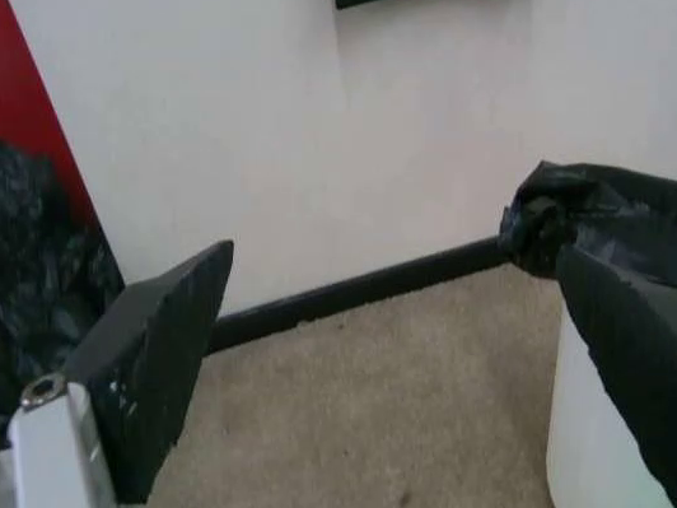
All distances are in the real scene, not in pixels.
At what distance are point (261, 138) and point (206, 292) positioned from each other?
0.543 m

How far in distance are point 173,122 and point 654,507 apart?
2.124 feet

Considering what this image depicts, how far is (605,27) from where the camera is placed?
64.3 cm

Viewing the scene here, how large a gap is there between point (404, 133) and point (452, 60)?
4.40 inches

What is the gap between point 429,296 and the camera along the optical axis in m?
0.793

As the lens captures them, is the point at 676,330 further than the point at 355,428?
No

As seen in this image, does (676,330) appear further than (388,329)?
No

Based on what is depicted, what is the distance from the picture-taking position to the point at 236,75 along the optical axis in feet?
1.921

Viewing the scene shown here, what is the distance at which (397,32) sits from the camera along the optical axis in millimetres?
602

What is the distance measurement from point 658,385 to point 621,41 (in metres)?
0.760

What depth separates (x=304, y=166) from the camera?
665mm

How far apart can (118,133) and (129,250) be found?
0.490 ft

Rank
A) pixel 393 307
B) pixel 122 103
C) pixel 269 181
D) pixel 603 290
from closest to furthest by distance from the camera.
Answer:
pixel 603 290
pixel 122 103
pixel 269 181
pixel 393 307

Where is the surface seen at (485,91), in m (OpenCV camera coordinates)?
(0.243, -0.201, 0.663)

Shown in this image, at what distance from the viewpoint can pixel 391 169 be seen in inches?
27.39

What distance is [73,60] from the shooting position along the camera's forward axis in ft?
1.765

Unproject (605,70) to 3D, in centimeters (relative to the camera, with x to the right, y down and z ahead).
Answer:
(45.9, -23.6, 67.7)

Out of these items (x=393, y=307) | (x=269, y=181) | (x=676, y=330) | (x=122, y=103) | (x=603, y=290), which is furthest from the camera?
(x=393, y=307)

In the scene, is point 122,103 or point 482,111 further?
point 482,111

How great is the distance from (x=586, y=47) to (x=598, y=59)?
0.106ft

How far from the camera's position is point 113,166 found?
0.604 meters

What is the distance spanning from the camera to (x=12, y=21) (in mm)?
544

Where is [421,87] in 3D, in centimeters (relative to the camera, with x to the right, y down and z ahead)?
(13.3, -19.7, 64.2)
